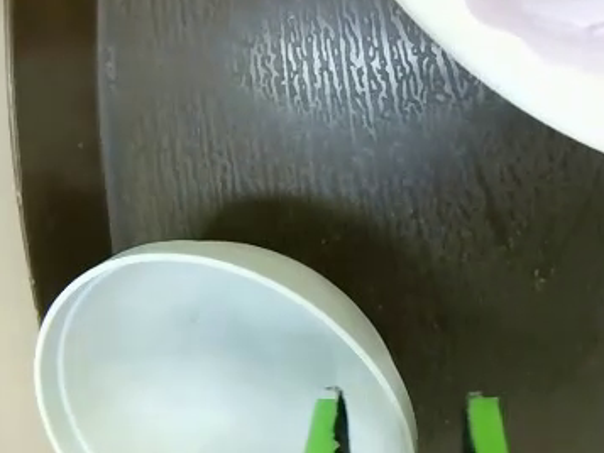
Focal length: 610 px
Estimate the camera's range to the point at x=339, y=63. (in mm)
Answer: 172
Which is the more faraway one, the surface at x=369, y=335 or the surface at x=305, y=174?
Answer: surface at x=305, y=174
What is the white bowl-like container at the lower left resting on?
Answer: The white bowl-like container is resting on a dark, textured surface.
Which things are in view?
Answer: White bowl-like container, partial white rounded object, dark surface, green gripper tips
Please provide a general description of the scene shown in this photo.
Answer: The photo shows a close, downward view of a dark surface with a streaked, wood-like texture and a patch of reflected light. An empty white bowl-like container is at the lower left, and part of another white, rounded object is visible at the upper right. Two bright green gripper tips with dark parts appear at the bottom edge.
